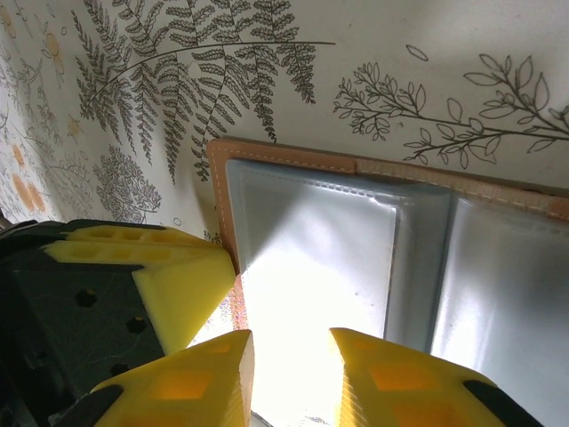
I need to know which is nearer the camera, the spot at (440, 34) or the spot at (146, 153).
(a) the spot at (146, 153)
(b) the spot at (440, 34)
b
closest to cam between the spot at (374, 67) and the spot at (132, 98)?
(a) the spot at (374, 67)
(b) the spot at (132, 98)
a
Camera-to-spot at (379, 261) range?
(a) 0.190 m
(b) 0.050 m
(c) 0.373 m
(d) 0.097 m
d
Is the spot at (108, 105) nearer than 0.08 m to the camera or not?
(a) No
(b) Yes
a
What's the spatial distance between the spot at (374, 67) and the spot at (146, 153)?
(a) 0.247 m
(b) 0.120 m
b
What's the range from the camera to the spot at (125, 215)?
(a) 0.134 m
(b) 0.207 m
b
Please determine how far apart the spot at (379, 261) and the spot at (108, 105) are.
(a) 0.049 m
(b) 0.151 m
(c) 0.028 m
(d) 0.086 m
b
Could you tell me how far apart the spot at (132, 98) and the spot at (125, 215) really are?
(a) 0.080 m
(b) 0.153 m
a
